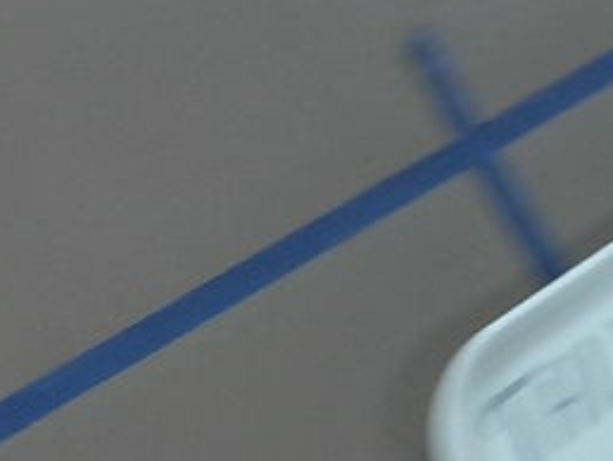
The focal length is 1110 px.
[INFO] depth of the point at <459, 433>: 32 cm.
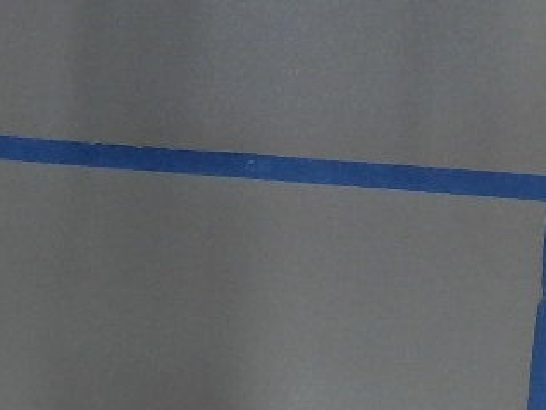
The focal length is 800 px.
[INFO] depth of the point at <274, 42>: 33 cm.
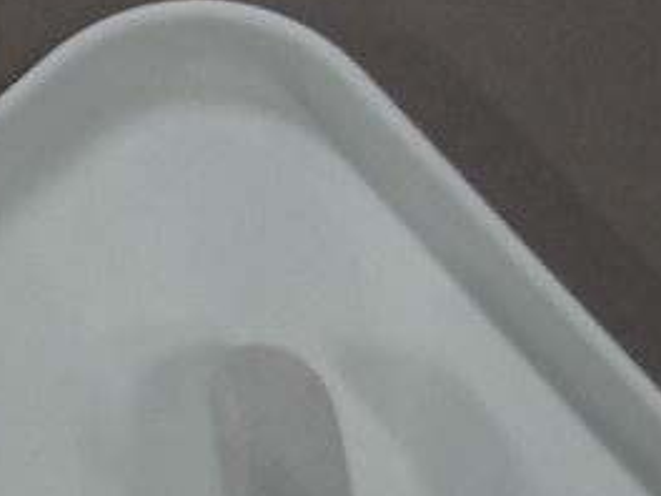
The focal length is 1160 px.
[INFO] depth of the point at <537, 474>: 19 cm.
